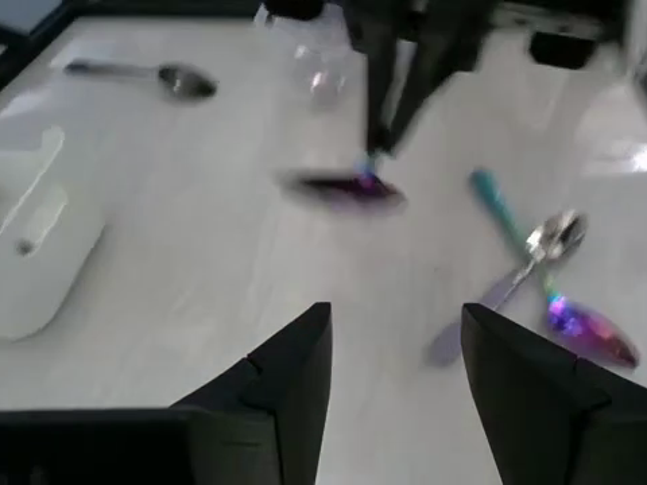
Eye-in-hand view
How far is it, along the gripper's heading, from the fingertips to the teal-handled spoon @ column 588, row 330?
About 16.8 cm.
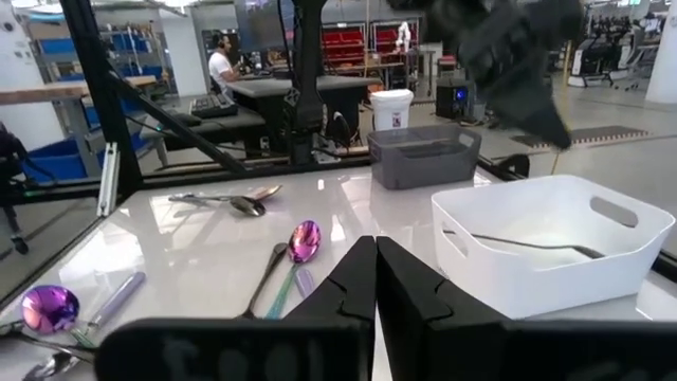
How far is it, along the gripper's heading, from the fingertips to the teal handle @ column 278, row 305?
About 20.0 cm.
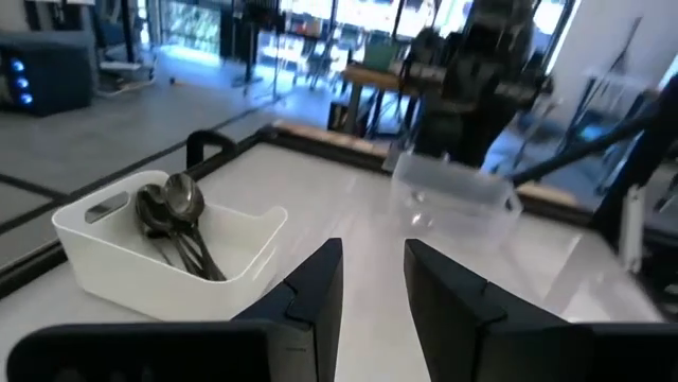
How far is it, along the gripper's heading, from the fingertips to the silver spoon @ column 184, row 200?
About 27.8 cm.
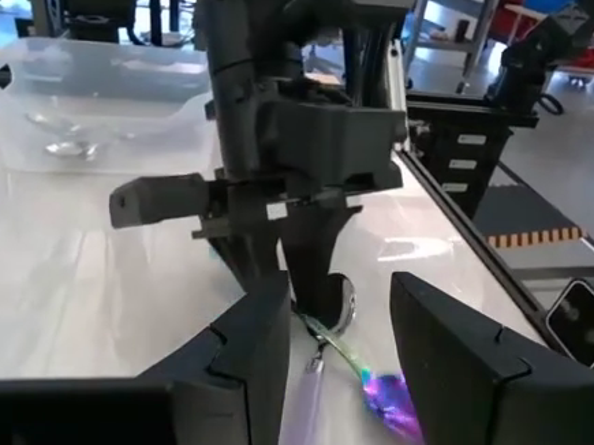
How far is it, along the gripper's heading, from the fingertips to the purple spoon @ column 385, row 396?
About 10.6 cm.
